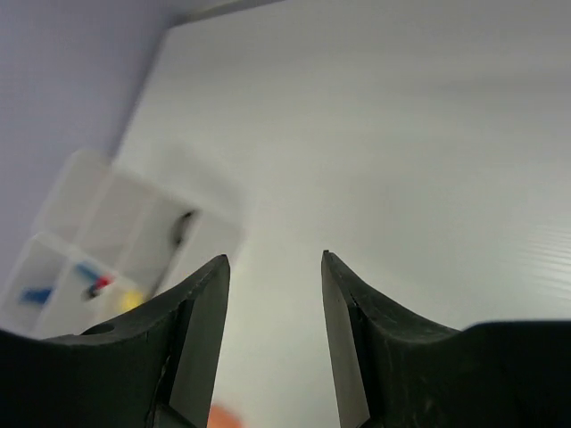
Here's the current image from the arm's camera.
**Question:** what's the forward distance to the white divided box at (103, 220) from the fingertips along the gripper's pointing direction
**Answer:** That'd be 14.2 centimeters.

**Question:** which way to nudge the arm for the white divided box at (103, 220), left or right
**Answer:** Left.

